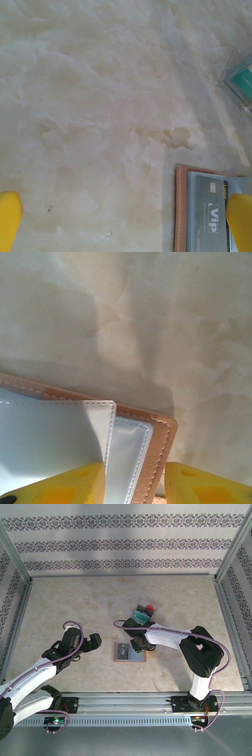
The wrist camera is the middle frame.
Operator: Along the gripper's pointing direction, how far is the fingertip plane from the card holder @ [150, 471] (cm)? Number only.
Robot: 0.5
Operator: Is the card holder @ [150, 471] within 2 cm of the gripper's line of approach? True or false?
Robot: true
